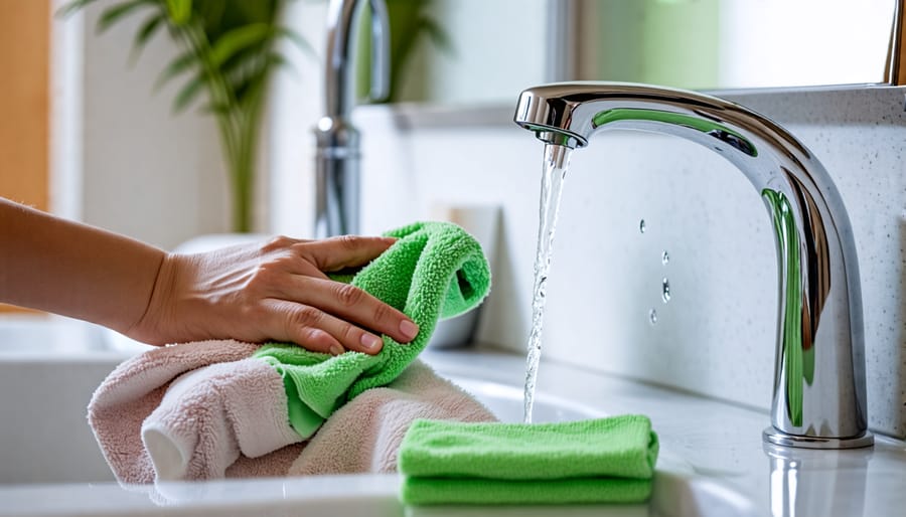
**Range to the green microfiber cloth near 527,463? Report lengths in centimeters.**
89.1

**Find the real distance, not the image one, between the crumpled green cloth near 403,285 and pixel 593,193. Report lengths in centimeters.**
27.9

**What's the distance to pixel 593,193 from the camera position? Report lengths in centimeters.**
134.1

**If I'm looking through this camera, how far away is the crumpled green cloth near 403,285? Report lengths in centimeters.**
111.2

